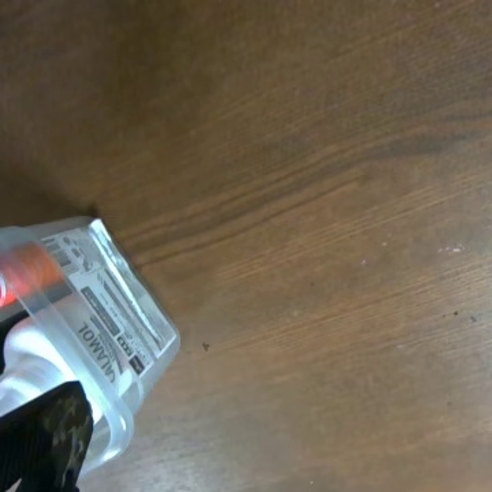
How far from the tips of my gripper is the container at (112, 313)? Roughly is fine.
roughly 188 millimeters
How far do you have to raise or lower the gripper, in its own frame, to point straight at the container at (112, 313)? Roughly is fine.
68 millimeters down
